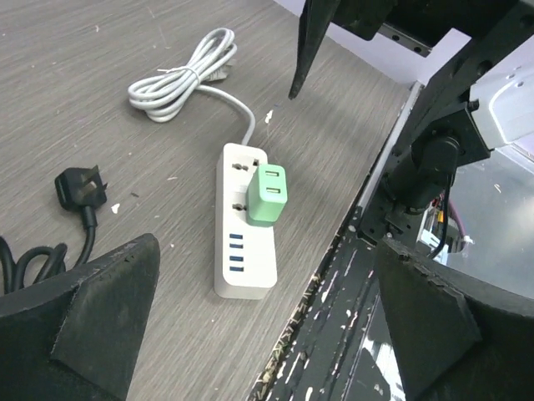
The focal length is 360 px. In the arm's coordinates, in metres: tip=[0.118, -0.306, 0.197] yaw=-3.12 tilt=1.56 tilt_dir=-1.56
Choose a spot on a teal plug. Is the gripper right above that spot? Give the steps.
Teal plug: pixel (266, 194)
Spot straight below the gripper: (192, 363)
Error right in the picture ≈ 0.032 m
Error up in the picture ≈ 0.115 m
Picture right, in the arm's axes = (cos(yaw), sin(yaw)) = (cos(-3.12), sin(-3.12)) = (-1.000, -0.022)
Picture up, in the arm's axes = (-sin(yaw), cos(yaw)) = (0.022, -1.000)
Move = error right * picture right + error up * picture up = 0.032 * (-1.000, -0.022) + 0.115 * (0.022, -1.000) = (-0.029, -0.116) m
Target = tip + move = (0.118, -0.306) + (-0.029, -0.116) = (0.089, -0.422) m
Distance to move = sqrt((-0.029)^2 + (-0.116)^2) = 0.120 m
Lined up (within 0.02 m)? 0.120 >= 0.02, so no
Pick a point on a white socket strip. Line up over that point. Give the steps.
White socket strip: pixel (244, 265)
Spot straight below the gripper: (192, 363)
Error right in the picture ≈ 0.030 m
Error up in the picture ≈ 0.073 m
Picture right, in the arm's axes = (cos(yaw), sin(yaw)) = (cos(-3.12), sin(-3.12)) = (-1.000, -0.022)
Picture up, in the arm's axes = (-sin(yaw), cos(yaw)) = (0.022, -1.000)
Move = error right * picture right + error up * picture up = 0.030 * (-1.000, -0.022) + 0.073 * (0.022, -1.000) = (-0.028, -0.074) m
Target = tip + move = (0.118, -0.306) + (-0.028, -0.074) = (0.090, -0.380) m
Distance to move = sqrt((-0.028)^2 + (-0.074)^2) = 0.079 m
Lined up to begin with (within 0.02 m)? 0.079 >= 0.02, so no
